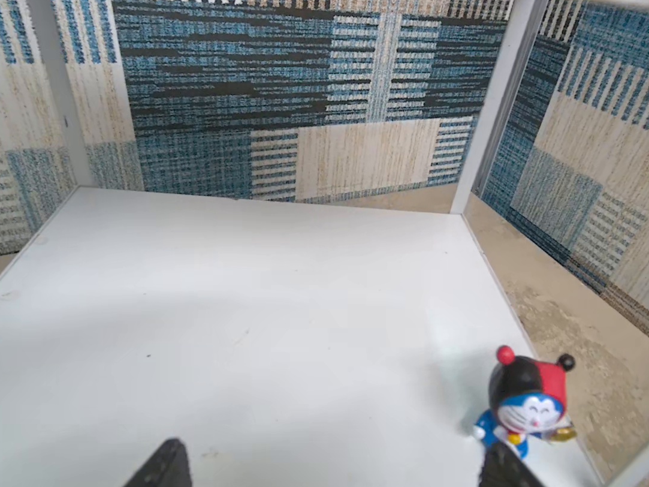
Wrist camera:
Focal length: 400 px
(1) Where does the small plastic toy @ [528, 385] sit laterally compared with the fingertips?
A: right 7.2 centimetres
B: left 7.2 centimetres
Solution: A: right 7.2 centimetres
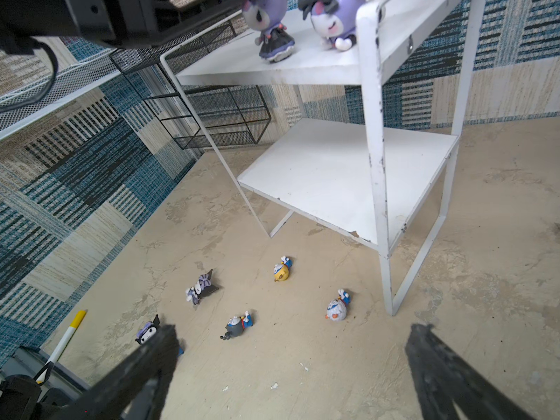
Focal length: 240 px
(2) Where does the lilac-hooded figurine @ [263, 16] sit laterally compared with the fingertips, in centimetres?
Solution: left 1.9 centimetres
